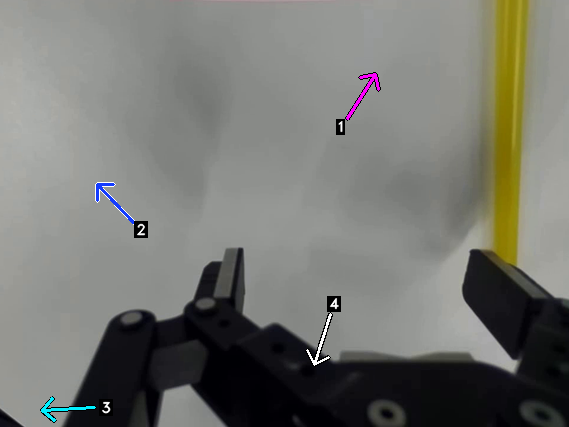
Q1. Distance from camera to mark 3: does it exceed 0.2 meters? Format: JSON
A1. {"result": true}

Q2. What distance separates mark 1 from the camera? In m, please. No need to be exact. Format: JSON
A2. {"result_m": 0.14}

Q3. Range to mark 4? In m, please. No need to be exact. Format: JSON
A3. {"result_m": 0.09}

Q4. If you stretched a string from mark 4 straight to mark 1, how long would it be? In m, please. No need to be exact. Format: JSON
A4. {"result_m": 0.10}

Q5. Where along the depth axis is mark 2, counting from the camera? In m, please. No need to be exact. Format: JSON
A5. {"result_m": 0.20}

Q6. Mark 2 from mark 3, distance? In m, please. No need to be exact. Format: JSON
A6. {"result_m": 0.30}

